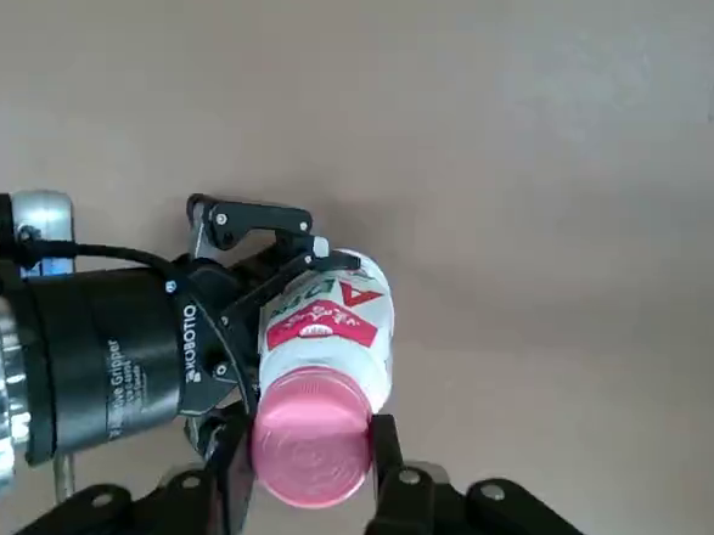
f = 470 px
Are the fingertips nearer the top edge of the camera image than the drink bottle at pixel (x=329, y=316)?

No.

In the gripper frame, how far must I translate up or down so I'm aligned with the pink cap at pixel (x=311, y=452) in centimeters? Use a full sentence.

In the end effector frame, the vertical misalignment between the approach axis and the pink cap at pixel (x=311, y=452) is 0.2 centimeters down.

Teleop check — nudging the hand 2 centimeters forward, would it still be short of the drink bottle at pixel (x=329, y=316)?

yes

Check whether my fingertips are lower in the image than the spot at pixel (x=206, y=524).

No.

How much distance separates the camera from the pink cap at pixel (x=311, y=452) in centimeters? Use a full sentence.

The pink cap at pixel (x=311, y=452) has a depth from the camera of 14.6 centimeters.

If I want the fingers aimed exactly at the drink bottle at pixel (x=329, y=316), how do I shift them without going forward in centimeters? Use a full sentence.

The alignment correction needed for the drink bottle at pixel (x=329, y=316) in the end effector's frame is 0.3 centimeters right and 2.9 centimeters up.

